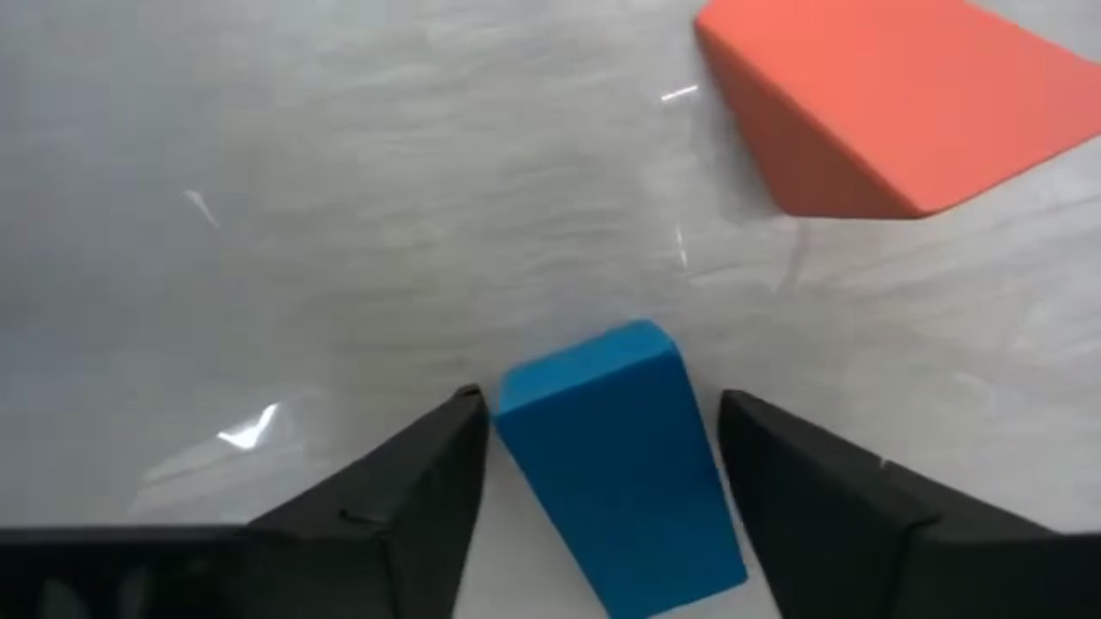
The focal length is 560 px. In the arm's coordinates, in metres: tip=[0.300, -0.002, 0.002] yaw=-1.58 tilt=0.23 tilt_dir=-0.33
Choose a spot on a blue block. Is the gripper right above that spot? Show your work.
Blue block: pixel (611, 473)
Where the gripper would land: (607, 411)
Offset right in the picture ≈ -0.002 m
Offset up in the picture ≈ -0.004 m
Picture right, in the arm's axes = (cos(yaw), sin(yaw)) = (cos(-1.58), sin(-1.58)) = (-0.009, -1.000)
Picture up, in the arm's axes = (-sin(yaw), cos(yaw)) = (1.000, -0.009)
Move = offset right × picture right + offset up × picture up = -0.002 × (-0.009, -1.000) + (-0.004) × (1.000, -0.009) = (-0.004, 0.002) m
Goal = tip + move = (0.300, -0.002) + (-0.004, 0.002) = (0.296, 0.000) m
Length of the move = √((-0.004)² + 0.002²) = 0.004 m
Lined up (within 0.02 m)? 0.004 < 0.02, so yes
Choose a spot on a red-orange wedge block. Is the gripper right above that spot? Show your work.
Red-orange wedge block: pixel (878, 95)
Where the gripper would land: (607, 411)
Offset right in the picture ≈ 0.031 m
Offset up in the picture ≈ 0.052 m
Picture right, in the arm's axes = (cos(yaw), sin(yaw)) = (cos(-1.58), sin(-1.58)) = (-0.009, -1.000)
Picture up, in the arm's axes = (-sin(yaw), cos(yaw)) = (1.000, -0.009)
Move = offset right × picture right + offset up × picture up = 0.031 × (-0.009, -1.000) + 0.052 × (1.000, -0.009) = (0.052, -0.031) m
Goal = tip + move = (0.300, -0.002) + (0.052, -0.031) = (0.352, -0.033) m
Length of the move = √(0.052² + (-0.031)²) = 0.061 m
Lined up (within 0.02 m)? 0.061 ≥ 0.02, so no
